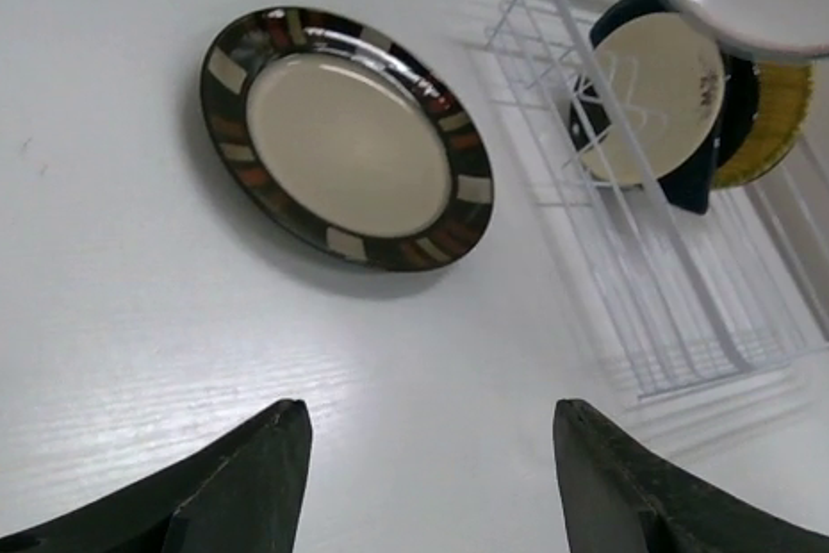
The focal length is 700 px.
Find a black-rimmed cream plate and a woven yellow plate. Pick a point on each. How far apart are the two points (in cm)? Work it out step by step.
Black-rimmed cream plate: pixel (353, 147), depth: about 49.9 cm
Woven yellow plate: pixel (785, 84), depth: about 62.9 cm
Offset across the image: about 38.4 cm
Depth offset = 62.9 - 49.9 = 13.0 cm
Total distance = sqrt(offset across the image^2 + depth offset^2) = sqrt(38.4^2 + 13.0^2) = 40.5 cm
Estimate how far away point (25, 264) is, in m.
0.348
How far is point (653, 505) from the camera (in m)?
0.086
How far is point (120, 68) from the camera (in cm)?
42.7
